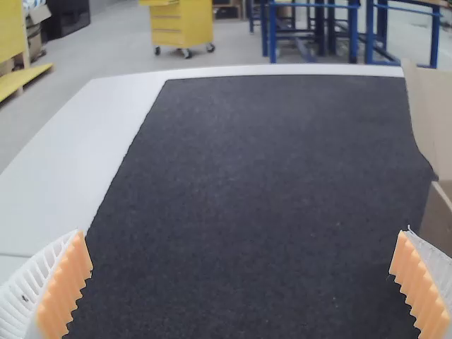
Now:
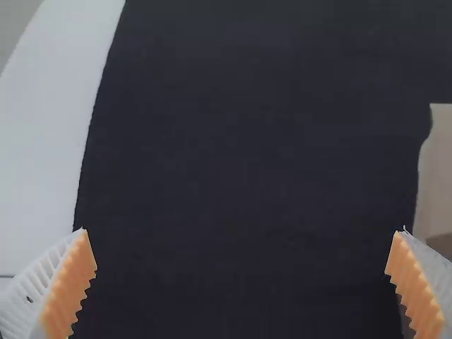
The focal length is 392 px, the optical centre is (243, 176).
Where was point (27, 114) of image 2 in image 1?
[60, 136]
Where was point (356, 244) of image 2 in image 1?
[372, 217]
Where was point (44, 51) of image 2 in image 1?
[82, 101]
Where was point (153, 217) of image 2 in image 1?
[168, 197]
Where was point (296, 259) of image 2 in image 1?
[310, 227]
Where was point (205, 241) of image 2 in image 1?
[217, 213]
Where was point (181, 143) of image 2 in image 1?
[202, 152]
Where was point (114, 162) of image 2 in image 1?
[137, 163]
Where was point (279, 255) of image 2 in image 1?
[293, 224]
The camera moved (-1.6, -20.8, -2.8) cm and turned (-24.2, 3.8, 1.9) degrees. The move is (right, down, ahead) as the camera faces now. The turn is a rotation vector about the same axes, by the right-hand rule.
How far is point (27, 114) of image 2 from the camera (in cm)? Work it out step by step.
In image 1: (60, 136)
Lens distortion: too large to triangulate
Depth ~ 55.9 cm
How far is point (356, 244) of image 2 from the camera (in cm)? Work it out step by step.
In image 1: (372, 217)
Lens distortion: too large to triangulate
Depth ~ 42.2 cm
